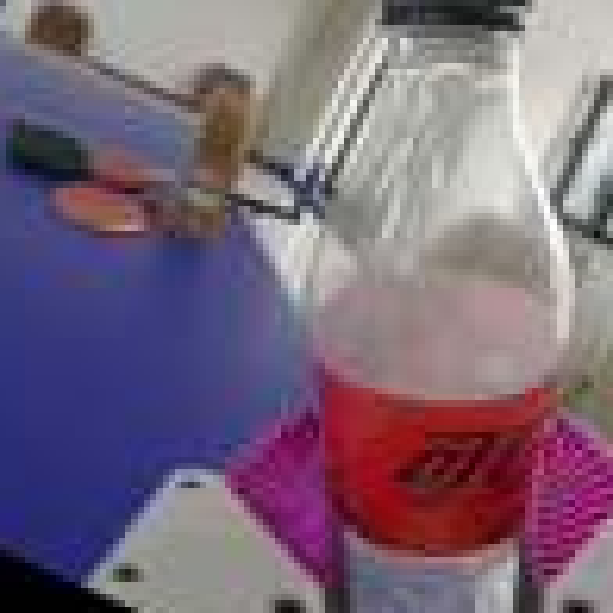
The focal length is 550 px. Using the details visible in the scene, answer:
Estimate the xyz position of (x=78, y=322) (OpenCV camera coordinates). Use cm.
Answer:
(-24.9, 2.8, 55.8)

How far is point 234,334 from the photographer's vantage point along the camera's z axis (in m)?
0.70

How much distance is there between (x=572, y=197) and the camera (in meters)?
3.56

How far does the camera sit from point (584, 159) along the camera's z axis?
3428 millimetres

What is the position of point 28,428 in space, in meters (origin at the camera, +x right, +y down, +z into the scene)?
(-0.224, 0.107, 0.384)

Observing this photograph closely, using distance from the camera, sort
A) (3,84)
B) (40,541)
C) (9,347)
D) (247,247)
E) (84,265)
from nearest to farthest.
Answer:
(40,541)
(9,347)
(84,265)
(247,247)
(3,84)

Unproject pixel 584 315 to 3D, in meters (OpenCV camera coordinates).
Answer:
(1.451, 0.096, 2.643)

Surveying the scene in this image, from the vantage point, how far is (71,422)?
16.54 inches

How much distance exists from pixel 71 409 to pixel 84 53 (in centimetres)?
636.1

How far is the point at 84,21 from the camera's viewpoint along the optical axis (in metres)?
5.00

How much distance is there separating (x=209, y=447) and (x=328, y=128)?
6.00m

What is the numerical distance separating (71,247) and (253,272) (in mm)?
336

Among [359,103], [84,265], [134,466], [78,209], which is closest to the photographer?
[134,466]

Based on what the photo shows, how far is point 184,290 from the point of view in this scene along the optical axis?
2.494 ft

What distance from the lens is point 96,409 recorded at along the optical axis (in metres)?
0.45

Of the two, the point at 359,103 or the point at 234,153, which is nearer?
the point at 234,153

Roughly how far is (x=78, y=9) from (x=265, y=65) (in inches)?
97.64

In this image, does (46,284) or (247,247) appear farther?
(247,247)

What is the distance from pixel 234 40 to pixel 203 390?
634.4 cm

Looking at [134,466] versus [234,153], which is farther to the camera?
[234,153]

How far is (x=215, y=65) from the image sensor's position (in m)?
6.05

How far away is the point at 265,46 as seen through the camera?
20.116ft

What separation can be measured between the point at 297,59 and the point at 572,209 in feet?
13.64
